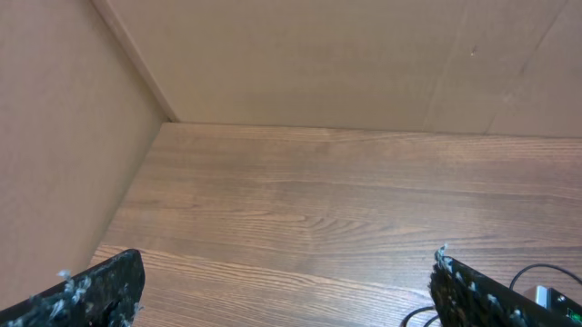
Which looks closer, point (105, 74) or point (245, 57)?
point (245, 57)

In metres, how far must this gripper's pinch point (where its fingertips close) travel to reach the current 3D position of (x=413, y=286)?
0.539

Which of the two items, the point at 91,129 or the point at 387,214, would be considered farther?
the point at 91,129

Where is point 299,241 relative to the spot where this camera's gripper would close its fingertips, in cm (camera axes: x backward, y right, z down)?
(-53.0, 1.7, 12.9)

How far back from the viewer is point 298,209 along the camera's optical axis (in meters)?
0.667

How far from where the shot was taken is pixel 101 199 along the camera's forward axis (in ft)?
2.345

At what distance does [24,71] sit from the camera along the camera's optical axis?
0.532 m

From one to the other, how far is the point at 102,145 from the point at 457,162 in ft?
2.762

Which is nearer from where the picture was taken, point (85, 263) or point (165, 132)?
point (85, 263)

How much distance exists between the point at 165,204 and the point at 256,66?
401 mm

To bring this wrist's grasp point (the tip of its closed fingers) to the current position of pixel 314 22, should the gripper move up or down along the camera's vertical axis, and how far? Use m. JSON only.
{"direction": "up", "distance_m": 0.305}

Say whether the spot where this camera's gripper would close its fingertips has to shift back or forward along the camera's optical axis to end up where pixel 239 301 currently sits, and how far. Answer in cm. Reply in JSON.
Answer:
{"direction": "forward", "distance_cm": 47.9}

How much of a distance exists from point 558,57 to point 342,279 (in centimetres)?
56.8

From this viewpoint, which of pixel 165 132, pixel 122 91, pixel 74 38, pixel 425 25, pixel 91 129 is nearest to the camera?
pixel 425 25

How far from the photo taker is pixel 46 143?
57.9cm

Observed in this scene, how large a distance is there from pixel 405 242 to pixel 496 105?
1.178ft

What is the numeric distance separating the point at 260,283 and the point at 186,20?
1.836ft

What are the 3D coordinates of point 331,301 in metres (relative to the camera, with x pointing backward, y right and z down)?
(-0.550, 0.073, 0.256)

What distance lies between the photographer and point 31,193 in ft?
1.832

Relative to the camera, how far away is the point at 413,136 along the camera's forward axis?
0.734 metres

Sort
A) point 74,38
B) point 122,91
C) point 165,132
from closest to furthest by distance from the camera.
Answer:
1. point 74,38
2. point 122,91
3. point 165,132

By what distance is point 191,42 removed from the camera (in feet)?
2.137

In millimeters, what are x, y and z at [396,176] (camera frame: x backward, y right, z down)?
(-678, 240, 28)

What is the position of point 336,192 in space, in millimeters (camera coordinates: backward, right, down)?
(-678, 102, 63)

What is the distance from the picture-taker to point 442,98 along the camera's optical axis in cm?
64.8

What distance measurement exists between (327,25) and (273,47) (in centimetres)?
12.6

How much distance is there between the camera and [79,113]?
64.4 cm
